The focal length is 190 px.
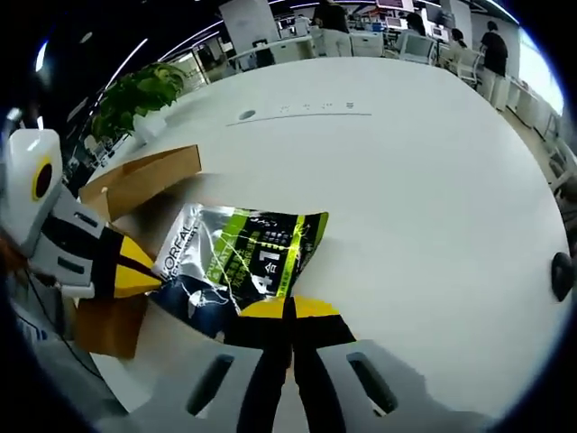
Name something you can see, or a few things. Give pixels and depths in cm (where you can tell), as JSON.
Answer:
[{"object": "long strip", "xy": [302, 113], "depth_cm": 31.0}, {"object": "dark mouse", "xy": [563, 275]}, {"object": "leafy plant", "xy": [135, 95]}, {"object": "round disc", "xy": [246, 115], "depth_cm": 36.3}]

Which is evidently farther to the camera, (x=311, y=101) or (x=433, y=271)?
(x=311, y=101)

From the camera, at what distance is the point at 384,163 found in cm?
20.0

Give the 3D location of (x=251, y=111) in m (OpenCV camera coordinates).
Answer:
(-0.082, -0.225, 0.371)

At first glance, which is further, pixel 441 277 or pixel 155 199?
pixel 155 199

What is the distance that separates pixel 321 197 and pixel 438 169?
0.511 feet

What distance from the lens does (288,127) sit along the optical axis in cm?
28.8

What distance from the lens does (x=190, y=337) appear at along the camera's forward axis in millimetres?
136

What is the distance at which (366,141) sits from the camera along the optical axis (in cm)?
22.8

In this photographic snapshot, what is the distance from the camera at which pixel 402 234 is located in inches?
5.86

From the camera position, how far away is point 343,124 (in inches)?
10.23

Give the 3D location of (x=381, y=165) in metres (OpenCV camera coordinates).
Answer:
(0.108, -0.056, 0.198)

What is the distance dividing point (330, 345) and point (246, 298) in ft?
0.279

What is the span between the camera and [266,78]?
530 mm

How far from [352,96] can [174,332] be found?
47.3 cm

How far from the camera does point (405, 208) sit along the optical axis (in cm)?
16.2

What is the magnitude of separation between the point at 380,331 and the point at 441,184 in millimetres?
170
